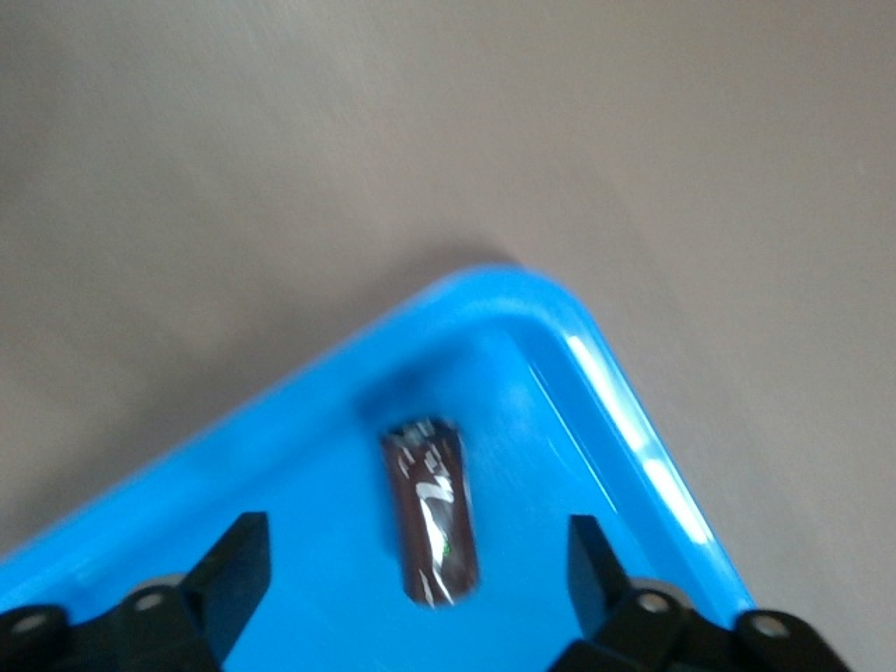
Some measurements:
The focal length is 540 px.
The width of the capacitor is 1.0 inches.
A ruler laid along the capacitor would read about 2.7 inches.
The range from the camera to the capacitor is 7.4 inches.
